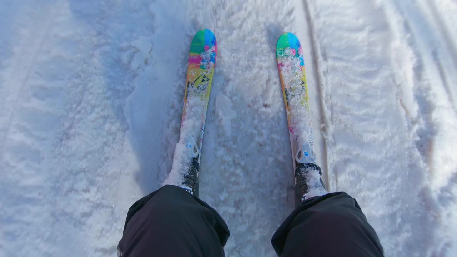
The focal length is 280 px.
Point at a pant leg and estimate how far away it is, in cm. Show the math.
Location: (172, 226)
Edges: (124, 226), (228, 227)
Size in pixels = √((228 − 124)² + (227 − 226)²) = 104 px
Actual size ≈ 24.7 cm
Depth = focal length × actual size / size in pixels = 280 × 24.7 / 104 = 66.5 cm
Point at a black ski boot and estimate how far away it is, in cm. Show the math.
Location: (308, 181)
Edges: (299, 205), (311, 163)
Size in pixels = √((311 − 299)² + (205 − 163)²) = 44 px
Actual size ≈ 14.4 cm
Depth = focal length × actual size / size in pixels = 280 × 14.4 / 44 = 91.6 cm
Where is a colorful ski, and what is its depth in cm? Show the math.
Location: (298, 118)
Edges: (287, 33), (310, 196)
Size in pixels = √((310 − 287)² + (196 − 33)²) = 165 px
Actual size ≈ 59.8 cm
Depth = focal length × actual size / size in pixels = 280 × 59.8 / 165 = 101.5 cm
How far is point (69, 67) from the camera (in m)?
1.001
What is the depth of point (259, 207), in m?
0.971
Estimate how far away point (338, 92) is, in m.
1.033
